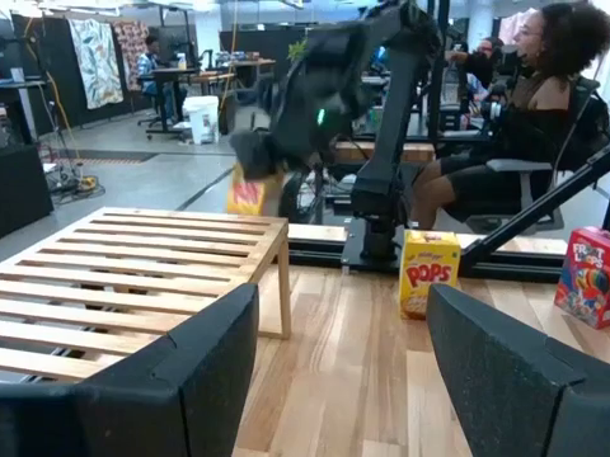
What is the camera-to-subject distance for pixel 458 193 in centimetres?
178.4

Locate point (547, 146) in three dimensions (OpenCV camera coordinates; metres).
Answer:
(0.947, -0.321, 1.586)

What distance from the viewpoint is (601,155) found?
1.958 ft

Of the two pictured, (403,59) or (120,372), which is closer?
(120,372)

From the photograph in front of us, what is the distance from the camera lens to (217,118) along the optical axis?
524.7 cm

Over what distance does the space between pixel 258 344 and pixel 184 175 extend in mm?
3690

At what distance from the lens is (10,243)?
8.844 feet

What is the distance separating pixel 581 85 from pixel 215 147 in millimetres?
4075

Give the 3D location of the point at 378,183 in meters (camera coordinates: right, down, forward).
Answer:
(0.115, -0.071, 0.646)

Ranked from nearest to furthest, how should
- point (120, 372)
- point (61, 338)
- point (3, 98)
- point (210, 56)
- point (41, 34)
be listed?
point (120, 372) → point (61, 338) → point (3, 98) → point (41, 34) → point (210, 56)

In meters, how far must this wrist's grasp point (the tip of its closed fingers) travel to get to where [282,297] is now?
0.43

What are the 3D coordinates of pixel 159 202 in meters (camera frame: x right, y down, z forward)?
(-1.168, -0.209, 3.323)

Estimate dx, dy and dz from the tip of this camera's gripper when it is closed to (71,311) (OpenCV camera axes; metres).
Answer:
(-0.194, 0.045, 0.212)

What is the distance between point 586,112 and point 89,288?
5.935 feet

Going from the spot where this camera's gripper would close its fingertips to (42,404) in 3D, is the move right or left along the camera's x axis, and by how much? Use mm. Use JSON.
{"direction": "left", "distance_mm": 35}

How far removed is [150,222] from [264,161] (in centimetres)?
15.6

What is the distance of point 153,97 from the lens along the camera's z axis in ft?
17.71

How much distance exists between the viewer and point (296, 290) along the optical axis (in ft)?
2.18

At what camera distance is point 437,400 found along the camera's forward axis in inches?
17.56

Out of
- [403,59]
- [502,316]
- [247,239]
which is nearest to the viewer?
[502,316]

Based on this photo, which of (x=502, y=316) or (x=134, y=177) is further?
(x=134, y=177)

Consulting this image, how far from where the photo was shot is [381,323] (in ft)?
1.90

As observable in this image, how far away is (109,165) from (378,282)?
4313 millimetres

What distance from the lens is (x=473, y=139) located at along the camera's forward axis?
5.826 feet

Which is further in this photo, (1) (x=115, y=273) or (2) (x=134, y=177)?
(2) (x=134, y=177)

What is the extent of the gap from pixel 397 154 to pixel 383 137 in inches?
1.38

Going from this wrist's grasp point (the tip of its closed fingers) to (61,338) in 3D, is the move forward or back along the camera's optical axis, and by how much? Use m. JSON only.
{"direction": "forward", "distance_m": 0.181}
